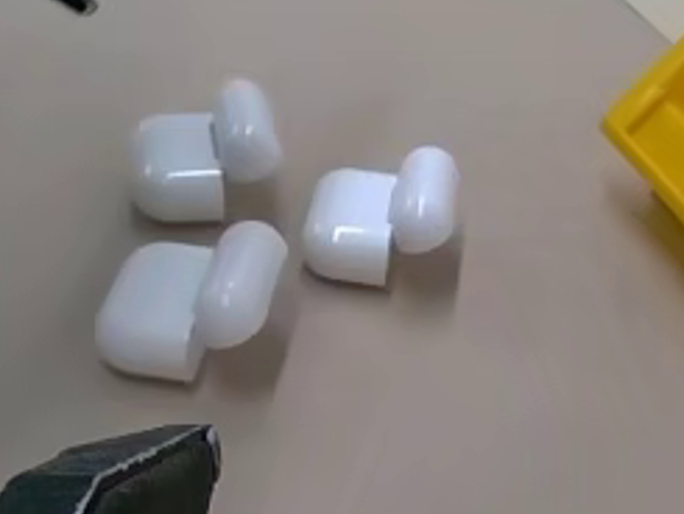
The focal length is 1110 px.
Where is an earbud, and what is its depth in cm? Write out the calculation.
Pixel: (182, 152)
Endpoints: (133, 191), (273, 128)
Apparent size = √((273 - 133)² + (191 - 128)²) = 154 px
True size ≈ 5.1 cm
Distance = focal length × true size / apparent size = 1110 × 5.1 / 154 = 36.8 cm
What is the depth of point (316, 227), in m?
0.353
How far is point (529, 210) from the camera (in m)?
0.402
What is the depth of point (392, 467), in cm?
30.5
